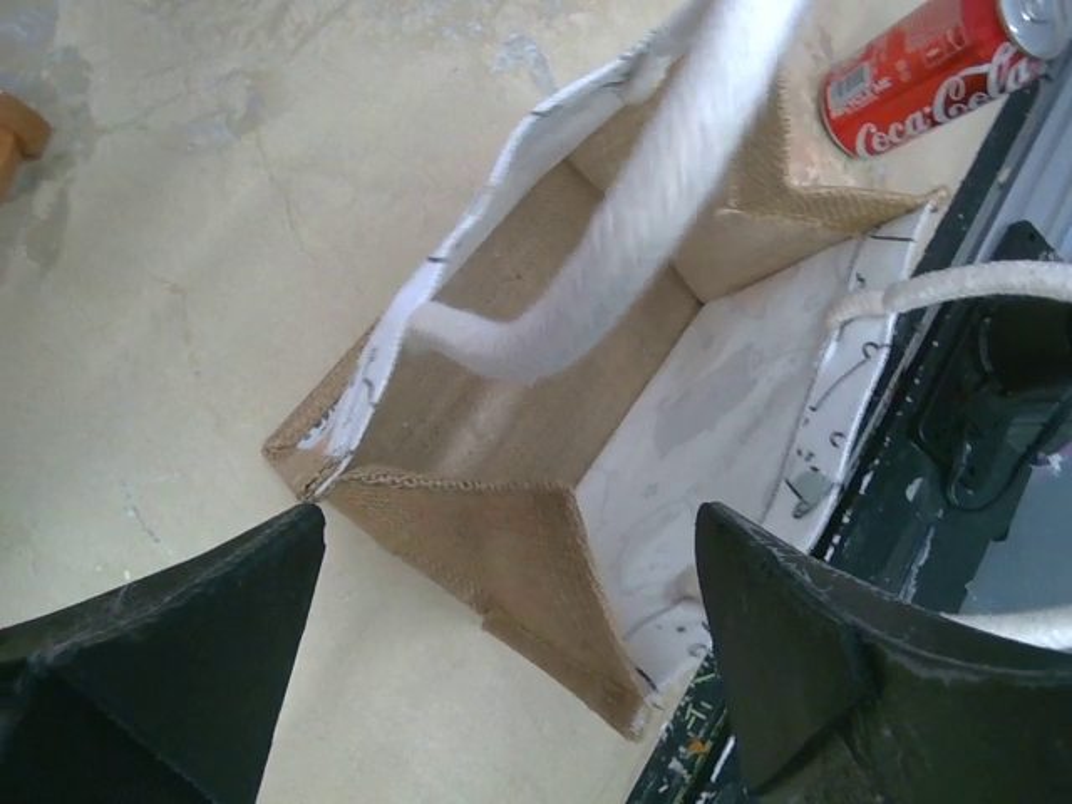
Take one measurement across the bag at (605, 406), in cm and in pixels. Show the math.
Real size ≈ 21.7 cm
Edges: (456, 595), (789, 177)
Apparent size = √((789 - 456)² + (595 - 177)²) = 534 px
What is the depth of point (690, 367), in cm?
32.8
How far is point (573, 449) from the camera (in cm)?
33.7
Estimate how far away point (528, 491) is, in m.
0.175
